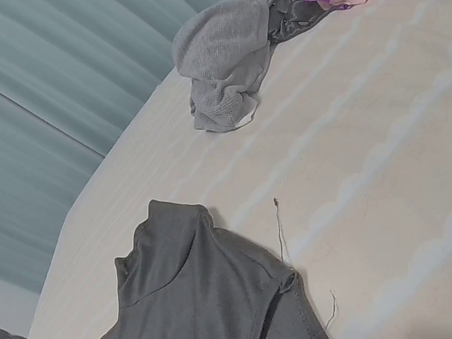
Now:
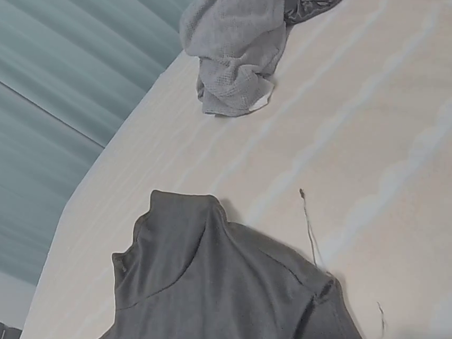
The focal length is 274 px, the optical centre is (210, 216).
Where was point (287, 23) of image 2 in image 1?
[272, 42]
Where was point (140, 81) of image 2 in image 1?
[137, 92]
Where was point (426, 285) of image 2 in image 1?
[370, 276]
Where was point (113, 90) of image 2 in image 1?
[111, 101]
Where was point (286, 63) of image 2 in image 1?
[269, 82]
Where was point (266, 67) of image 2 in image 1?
[251, 85]
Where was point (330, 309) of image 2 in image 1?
[293, 296]
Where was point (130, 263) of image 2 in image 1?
[131, 266]
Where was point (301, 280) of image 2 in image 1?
[270, 274]
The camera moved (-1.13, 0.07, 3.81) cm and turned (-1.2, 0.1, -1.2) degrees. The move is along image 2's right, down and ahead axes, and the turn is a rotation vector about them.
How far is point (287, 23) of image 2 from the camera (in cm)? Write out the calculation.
Match in image 1: (272, 42)
Lens distortion: too large to triangulate
Estimated depth ≈ 35.6 cm
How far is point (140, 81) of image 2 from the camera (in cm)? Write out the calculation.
Match in image 1: (137, 92)
Lens distortion: too large to triangulate
Estimated depth ≈ 136.2 cm
